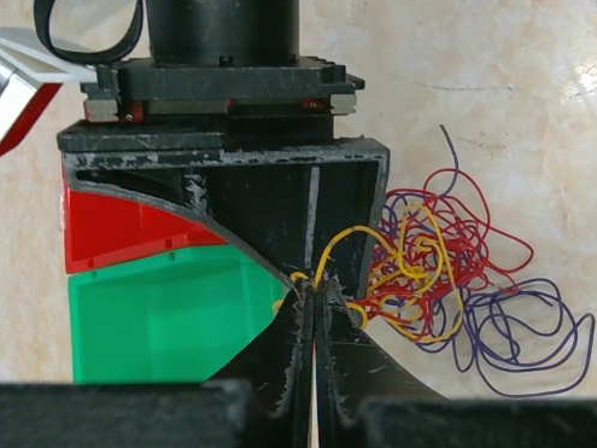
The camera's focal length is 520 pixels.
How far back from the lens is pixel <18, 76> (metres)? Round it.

Around 0.19m

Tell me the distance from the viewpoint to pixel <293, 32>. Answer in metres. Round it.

Around 0.19m

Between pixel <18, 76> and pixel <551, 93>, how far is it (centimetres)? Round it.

Around 30cm

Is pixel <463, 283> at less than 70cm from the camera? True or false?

True

